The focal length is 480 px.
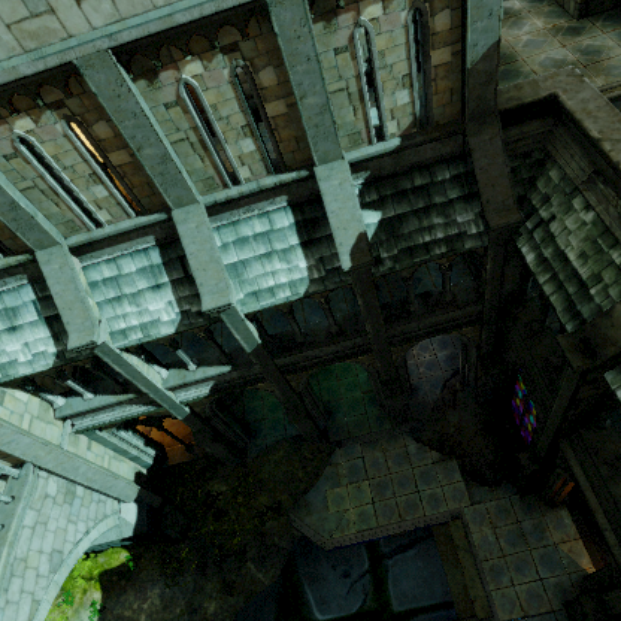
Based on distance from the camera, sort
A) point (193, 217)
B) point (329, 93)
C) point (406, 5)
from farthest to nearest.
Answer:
1. point (193, 217)
2. point (329, 93)
3. point (406, 5)

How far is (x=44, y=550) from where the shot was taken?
1294 centimetres

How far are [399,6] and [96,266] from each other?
8379mm

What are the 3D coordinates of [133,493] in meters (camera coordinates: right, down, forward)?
(-5.94, 6.14, 16.56)

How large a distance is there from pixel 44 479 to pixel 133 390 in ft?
11.0

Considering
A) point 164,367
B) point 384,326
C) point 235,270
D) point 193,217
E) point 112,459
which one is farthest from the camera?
point 112,459

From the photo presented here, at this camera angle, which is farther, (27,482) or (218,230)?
(27,482)

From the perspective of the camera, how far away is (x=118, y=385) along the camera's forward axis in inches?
545

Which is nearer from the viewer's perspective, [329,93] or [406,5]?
[406,5]

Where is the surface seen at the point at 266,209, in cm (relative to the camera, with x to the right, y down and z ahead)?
(-98, -230, 1080)

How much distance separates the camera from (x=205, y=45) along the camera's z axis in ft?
25.9

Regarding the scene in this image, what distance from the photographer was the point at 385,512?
1635 cm

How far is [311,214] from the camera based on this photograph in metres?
10.7

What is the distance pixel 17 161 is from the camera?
9.11 m

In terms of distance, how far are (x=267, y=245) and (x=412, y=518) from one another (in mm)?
10783

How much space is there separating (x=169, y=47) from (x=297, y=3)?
2235 millimetres

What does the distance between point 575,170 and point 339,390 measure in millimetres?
12066

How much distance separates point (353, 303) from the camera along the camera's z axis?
14753mm

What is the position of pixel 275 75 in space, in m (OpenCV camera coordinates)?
(-0.62, -4.23, 8.46)

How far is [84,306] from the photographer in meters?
10.9

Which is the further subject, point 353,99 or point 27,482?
point 27,482

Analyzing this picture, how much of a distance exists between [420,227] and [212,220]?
4711 millimetres

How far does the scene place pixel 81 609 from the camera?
16857 millimetres
